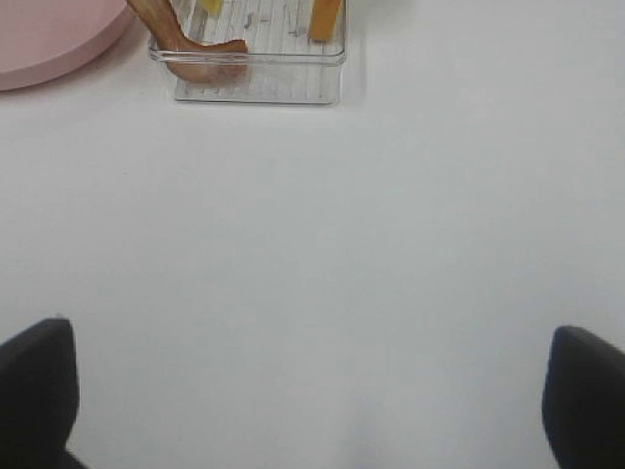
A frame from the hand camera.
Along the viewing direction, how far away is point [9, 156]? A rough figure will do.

Approx. 0.42 meters.

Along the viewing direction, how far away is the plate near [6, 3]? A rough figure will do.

Approx. 0.50 meters.

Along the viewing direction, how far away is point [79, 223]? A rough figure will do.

Approx. 0.39 meters.

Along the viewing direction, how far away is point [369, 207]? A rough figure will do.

Approx. 0.40 meters.

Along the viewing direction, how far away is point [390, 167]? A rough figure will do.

Approx. 0.41 meters.

